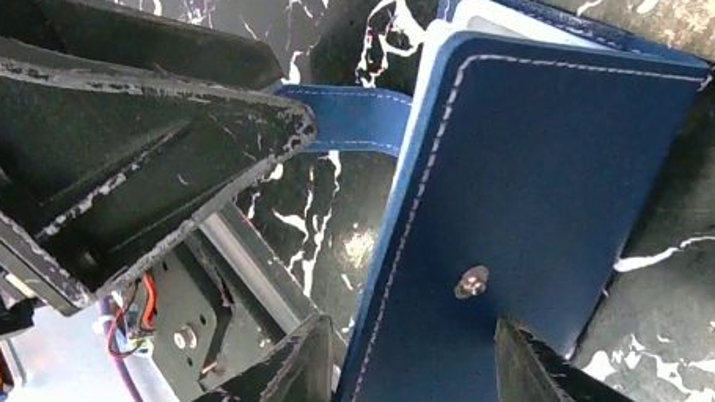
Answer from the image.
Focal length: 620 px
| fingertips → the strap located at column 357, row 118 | 8 cm |
